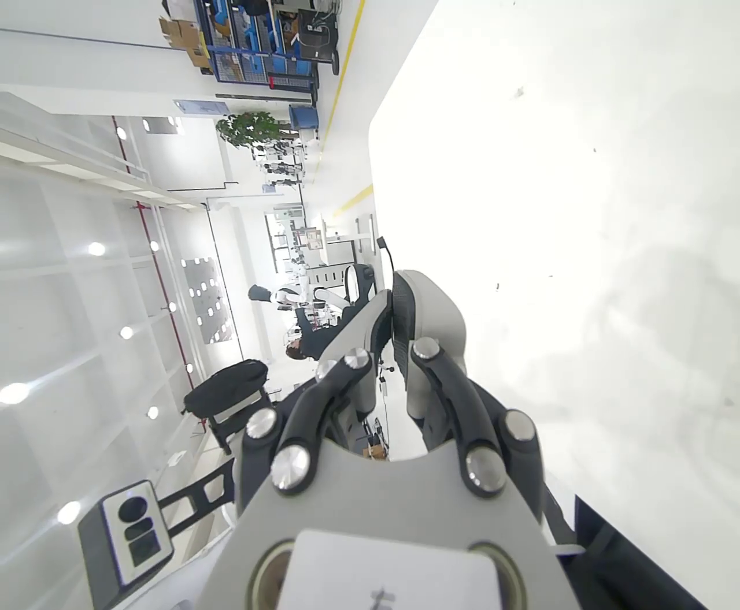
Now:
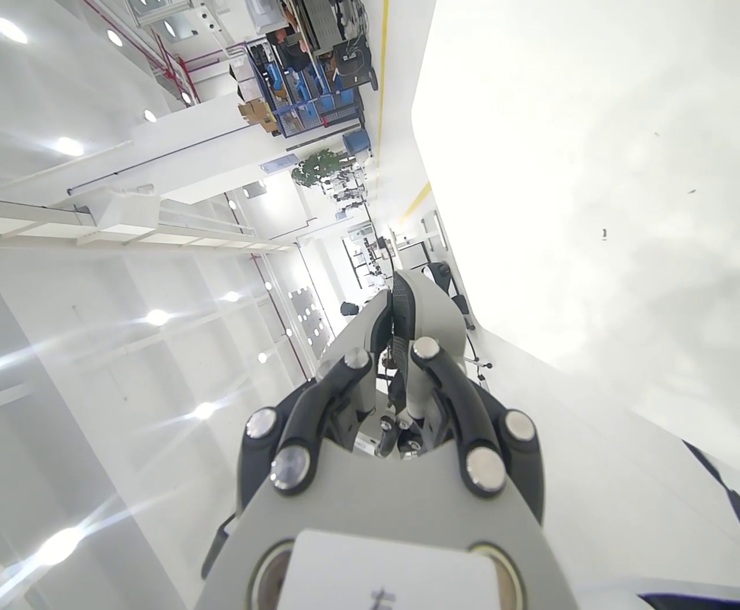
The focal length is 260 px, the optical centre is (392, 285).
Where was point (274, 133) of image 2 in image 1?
[203, 70]
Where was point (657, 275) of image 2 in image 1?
[523, 325]
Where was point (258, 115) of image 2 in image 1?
[186, 41]
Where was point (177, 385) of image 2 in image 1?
out of view
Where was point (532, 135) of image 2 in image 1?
[466, 194]
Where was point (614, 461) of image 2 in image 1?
hidden
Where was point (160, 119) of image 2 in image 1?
out of view
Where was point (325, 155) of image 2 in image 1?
[263, 118]
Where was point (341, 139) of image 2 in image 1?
[286, 108]
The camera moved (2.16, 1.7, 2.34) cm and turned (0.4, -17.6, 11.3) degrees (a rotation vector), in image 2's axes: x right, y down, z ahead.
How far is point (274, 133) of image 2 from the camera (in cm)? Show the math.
In image 1: (203, 70)
Lens distortion: small
Corrected for the turn = (203, 70) rotated by (-0.4, 17.6, -11.3) degrees = (276, 135)
Disparity in x = 276 - 274 = 2 px, too small to triangulate
Estimated depth ~ 447.9 cm
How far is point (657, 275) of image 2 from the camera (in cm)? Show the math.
In image 1: (523, 325)
Lens distortion: small
Corrected for the turn = (523, 325) rotated by (-0.4, 17.6, -11.3) degrees = (653, 295)
Disparity in y = 295 - 275 = 20 px
Pixels from centre = 295 - 285 = 10 px
Depth = (focal length * move down - pixels from centre * move ahead) / disparity = (260 * 1.7 - 10 * 2.34) / 20 = (442 - 23.4) / 20 = 418.6 / 20 = 20.9 cm
